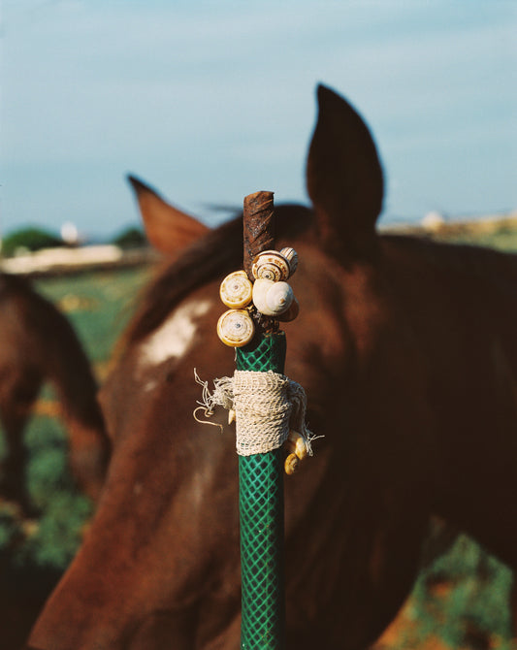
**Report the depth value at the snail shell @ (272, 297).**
about 42.2 centimetres

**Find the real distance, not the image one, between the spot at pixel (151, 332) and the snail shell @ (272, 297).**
about 19.2 centimetres

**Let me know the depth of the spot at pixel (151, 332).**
about 60.0 centimetres

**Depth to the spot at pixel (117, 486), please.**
about 54.3 centimetres

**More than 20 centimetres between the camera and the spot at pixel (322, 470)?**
yes

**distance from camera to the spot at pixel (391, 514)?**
about 60.7 centimetres

